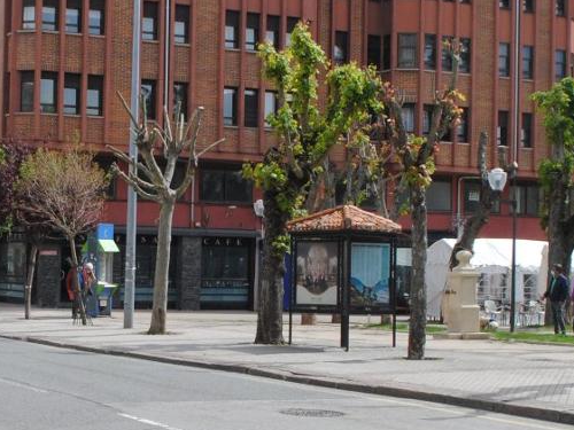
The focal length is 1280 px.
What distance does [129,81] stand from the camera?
159ft

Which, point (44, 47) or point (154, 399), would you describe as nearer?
point (154, 399)

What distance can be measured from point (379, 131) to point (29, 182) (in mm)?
11082

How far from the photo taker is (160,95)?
49.6 meters

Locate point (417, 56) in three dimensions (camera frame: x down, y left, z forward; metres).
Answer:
(-6.71, -5.48, 55.09)

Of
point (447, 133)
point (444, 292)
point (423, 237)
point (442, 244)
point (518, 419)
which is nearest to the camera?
point (518, 419)

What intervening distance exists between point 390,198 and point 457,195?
4853 millimetres

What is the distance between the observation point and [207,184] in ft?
169

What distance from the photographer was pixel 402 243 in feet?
149

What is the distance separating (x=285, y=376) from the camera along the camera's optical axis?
19.9 m

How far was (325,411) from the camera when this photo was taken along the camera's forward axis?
15.2 meters

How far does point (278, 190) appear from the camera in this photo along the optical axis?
2720cm

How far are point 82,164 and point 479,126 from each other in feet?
67.5

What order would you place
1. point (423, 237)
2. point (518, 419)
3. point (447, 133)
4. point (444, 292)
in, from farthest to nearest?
1. point (447, 133)
2. point (444, 292)
3. point (423, 237)
4. point (518, 419)

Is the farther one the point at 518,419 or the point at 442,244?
the point at 442,244

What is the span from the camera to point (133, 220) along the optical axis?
107ft

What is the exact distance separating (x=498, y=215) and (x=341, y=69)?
25.4 m

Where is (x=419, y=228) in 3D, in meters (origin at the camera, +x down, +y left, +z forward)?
(0.25, -2.40, 23.76)

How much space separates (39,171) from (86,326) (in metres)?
7.44

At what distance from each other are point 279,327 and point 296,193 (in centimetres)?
290

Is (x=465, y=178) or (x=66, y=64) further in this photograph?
(x=465, y=178)

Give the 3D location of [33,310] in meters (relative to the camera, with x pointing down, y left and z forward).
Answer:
(3.41, 9.03, 45.13)

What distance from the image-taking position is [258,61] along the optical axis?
5097 cm
